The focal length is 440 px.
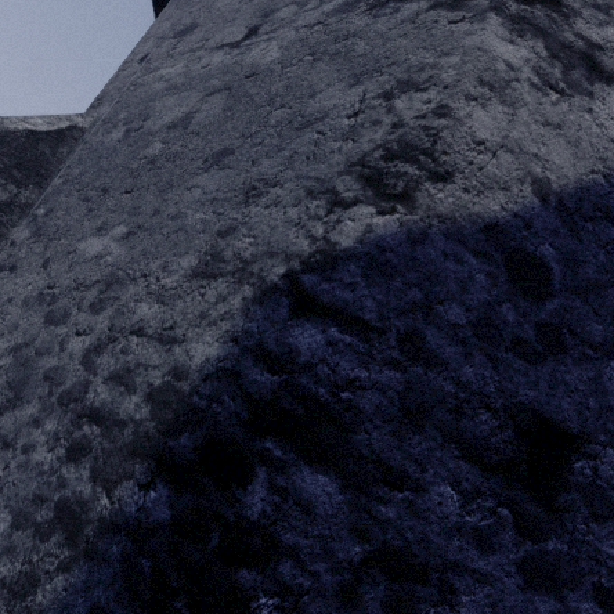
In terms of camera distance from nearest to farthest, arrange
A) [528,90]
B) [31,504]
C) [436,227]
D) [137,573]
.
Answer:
[137,573] < [436,227] < [31,504] < [528,90]

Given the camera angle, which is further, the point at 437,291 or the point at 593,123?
the point at 593,123

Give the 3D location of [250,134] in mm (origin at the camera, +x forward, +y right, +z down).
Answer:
(2434, -291, -901)

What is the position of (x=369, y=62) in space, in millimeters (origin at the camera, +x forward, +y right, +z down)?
(2243, 312, -1179)

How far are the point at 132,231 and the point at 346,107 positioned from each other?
1.32 m

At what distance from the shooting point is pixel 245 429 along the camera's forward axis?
1.48 meters

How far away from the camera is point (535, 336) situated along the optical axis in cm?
163

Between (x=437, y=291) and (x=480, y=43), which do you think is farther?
(x=480, y=43)

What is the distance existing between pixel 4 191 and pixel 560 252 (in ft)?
12.0

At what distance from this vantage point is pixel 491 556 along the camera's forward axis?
1.40m

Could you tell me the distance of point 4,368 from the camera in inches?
95.6

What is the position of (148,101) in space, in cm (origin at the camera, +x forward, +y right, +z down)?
(334, -113, -146)

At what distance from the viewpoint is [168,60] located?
3.57m

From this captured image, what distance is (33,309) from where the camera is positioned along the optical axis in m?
2.61

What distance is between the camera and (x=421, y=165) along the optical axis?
1.73m

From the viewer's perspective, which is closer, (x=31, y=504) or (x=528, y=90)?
(x=31, y=504)

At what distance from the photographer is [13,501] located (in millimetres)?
1852

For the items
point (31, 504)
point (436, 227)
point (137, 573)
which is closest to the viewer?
point (137, 573)

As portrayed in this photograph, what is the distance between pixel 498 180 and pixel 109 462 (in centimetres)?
188

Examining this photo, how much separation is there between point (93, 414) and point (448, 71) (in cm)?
209

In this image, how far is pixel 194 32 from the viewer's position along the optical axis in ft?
11.8

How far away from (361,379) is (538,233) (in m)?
0.95

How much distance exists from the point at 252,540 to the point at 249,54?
111 inches
